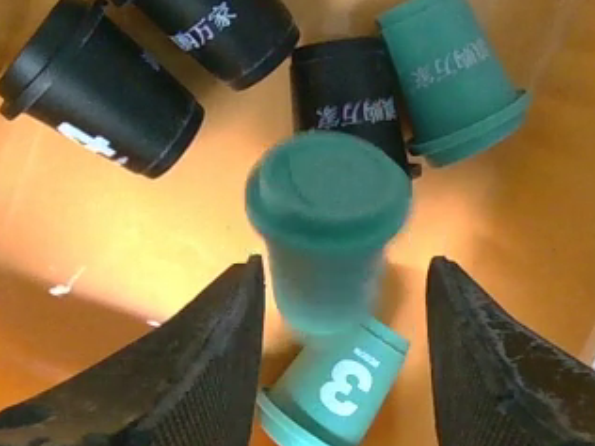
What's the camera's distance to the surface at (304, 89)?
19.0 cm
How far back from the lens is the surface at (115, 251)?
21.5 cm
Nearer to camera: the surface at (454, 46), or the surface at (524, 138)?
the surface at (454, 46)
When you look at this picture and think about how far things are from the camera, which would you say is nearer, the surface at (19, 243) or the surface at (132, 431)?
the surface at (132, 431)
